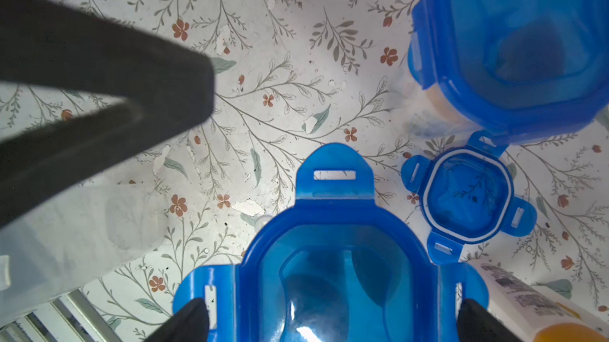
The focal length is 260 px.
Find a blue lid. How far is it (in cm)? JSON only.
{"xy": [462, 184], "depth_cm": 24.6}
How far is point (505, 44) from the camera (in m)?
0.102
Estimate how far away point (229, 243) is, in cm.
25.7
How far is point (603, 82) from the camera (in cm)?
10.2
